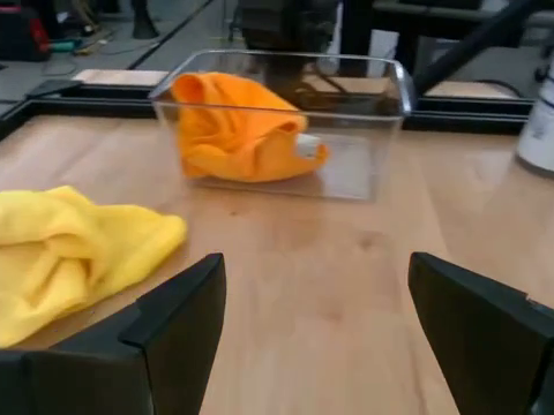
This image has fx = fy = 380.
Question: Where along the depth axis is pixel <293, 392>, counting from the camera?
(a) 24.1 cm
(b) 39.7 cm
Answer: a

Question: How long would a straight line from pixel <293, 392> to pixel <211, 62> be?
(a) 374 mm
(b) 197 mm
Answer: a

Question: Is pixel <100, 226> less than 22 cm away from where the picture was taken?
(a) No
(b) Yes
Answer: a

